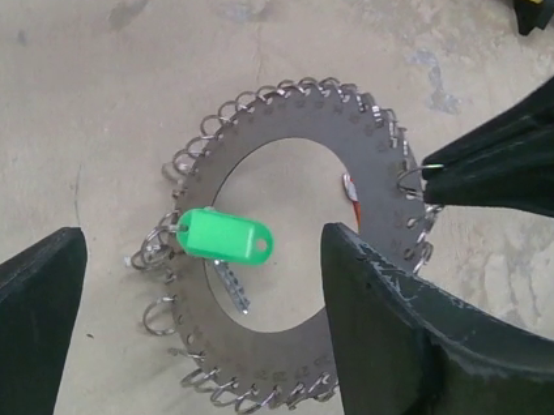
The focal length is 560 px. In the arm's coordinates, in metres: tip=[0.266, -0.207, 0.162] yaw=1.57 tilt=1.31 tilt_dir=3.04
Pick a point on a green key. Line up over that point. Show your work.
Green key: at (218, 235)
Spot straight below the gripper: (100, 320)
Gap right in the image ≈ 0.042 m
Gap up in the image ≈ 0.034 m
Image right, in the arm's axes = (cos(yaw), sin(yaw)) = (cos(1.57), sin(1.57)) = (0.001, 1.000)
Image up, in the arm's axes = (-sin(yaw), cos(yaw)) = (-1.000, 0.001)
Move = gap right × image right + gap up × image up = 0.042 × (0.001, 1.000) + 0.034 × (-1.000, 0.001) = (-0.034, 0.042) m
Target = tip + move = (0.266, -0.207) + (-0.034, 0.042) = (0.232, -0.165) m
Length of the move = √((-0.034)² + 0.042²) = 0.054 m
Lined up already (within 0.02 m)? 0.054 ≥ 0.02, so no
